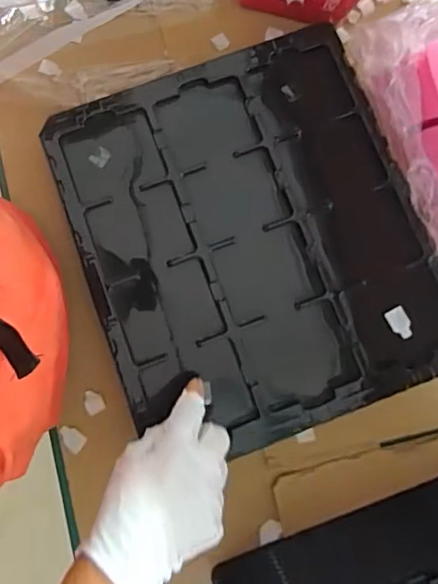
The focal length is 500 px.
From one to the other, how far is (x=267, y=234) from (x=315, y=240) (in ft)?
0.15

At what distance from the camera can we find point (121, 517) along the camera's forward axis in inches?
15.84

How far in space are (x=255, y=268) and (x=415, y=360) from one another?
0.557 feet

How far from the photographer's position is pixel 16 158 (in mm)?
531

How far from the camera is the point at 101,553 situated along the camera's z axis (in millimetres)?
392

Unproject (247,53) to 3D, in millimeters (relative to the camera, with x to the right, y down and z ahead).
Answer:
(33, -258, 503)

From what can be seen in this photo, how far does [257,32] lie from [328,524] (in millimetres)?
531

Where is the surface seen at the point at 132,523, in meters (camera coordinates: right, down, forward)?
(-0.066, 0.156, 0.400)

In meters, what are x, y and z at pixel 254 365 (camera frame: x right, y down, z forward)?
(0.029, 0.062, 0.521)

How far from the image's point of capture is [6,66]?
483 mm

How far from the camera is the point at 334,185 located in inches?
20.94

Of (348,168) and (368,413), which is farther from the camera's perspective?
(368,413)

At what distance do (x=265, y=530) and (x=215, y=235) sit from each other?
296mm

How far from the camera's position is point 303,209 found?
0.52m

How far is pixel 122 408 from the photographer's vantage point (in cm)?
55.4

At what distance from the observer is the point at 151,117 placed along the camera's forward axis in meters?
0.49

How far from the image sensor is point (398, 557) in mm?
515

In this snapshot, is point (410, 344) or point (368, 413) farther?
point (368, 413)

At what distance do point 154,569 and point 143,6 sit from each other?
1.779ft

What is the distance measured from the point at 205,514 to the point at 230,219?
0.832 ft
